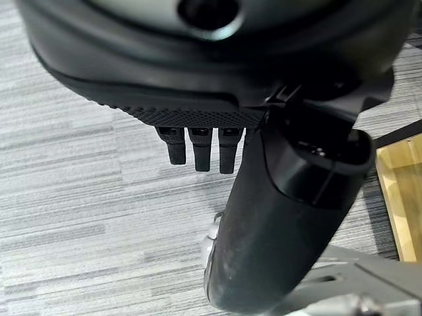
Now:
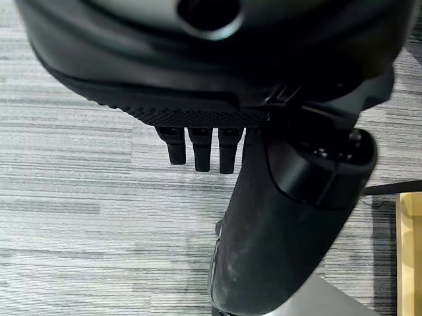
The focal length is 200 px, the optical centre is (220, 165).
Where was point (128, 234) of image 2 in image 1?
[135, 245]
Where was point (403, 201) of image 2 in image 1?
[381, 156]
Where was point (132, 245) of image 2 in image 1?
[141, 254]
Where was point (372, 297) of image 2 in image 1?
[377, 253]
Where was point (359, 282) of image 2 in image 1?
[360, 242]
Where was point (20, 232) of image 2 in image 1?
[38, 265]
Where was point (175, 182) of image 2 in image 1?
[167, 189]
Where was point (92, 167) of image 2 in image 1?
[89, 192]
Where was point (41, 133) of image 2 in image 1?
[35, 171]
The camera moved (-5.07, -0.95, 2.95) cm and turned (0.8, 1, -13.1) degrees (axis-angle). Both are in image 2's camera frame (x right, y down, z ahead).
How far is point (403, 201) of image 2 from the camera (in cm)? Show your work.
In image 1: (381, 156)
Lens distortion: small
Corrected for the turn = (381, 156) rotated by (-0.8, -1, 13.1) degrees = (373, 195)
Disparity in x = 373 − 403 = -30 px
Pixels from centre = 373 − 220 = 153 px
Depth = (focal length × move right − pixels from centre × move ahead) / disparity = (200 × (-5.07) − 153 × 2.95) / (-30) = (-1014 − 451.35) / (-30) = -1465.35 / (-30) = 48.8 cm
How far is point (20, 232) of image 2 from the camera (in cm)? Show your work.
In image 1: (38, 265)
Lens distortion: small
Corrected for the turn = (38, 265) rotated by (-0.8, -1, 13.1) degrees = (12, 225)
Disparity in x = 12 − 20 = -8 px, too small to triangulate
Depth ≈ 50.5 cm
